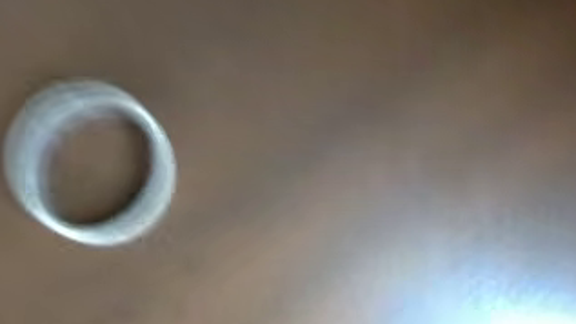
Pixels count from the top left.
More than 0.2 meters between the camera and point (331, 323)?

Yes

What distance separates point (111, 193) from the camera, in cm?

36.4 centimeters

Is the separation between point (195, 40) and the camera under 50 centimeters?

Yes

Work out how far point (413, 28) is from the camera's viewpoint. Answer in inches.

16.4 inches

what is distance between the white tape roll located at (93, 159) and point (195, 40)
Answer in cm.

10.2 centimeters

